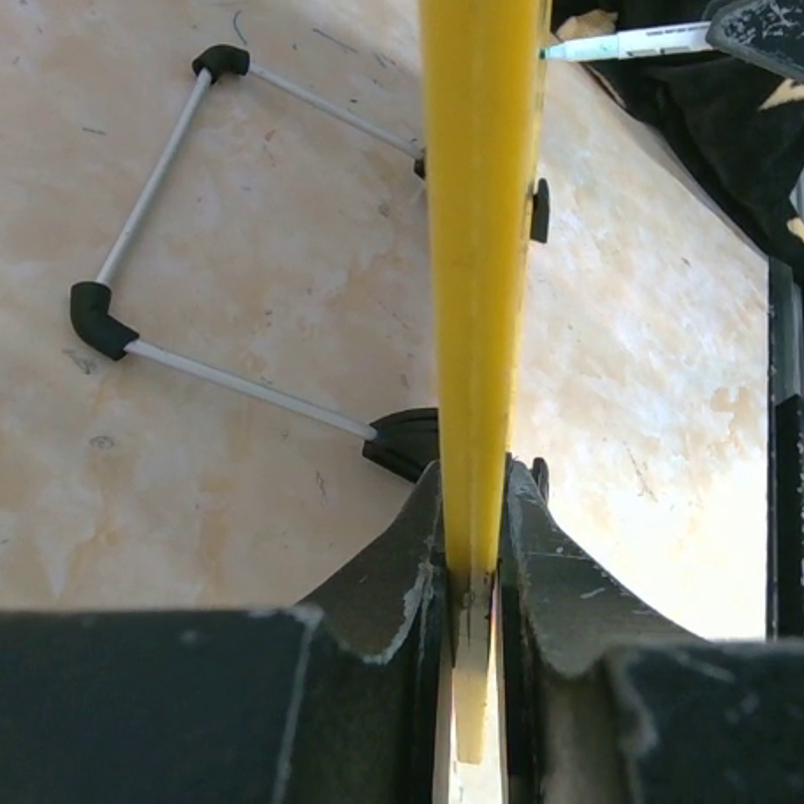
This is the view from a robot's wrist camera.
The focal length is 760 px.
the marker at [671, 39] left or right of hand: Right.
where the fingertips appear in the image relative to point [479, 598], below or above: Above.
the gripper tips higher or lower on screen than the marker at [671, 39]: Lower.
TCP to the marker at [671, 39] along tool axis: 21.0 cm.
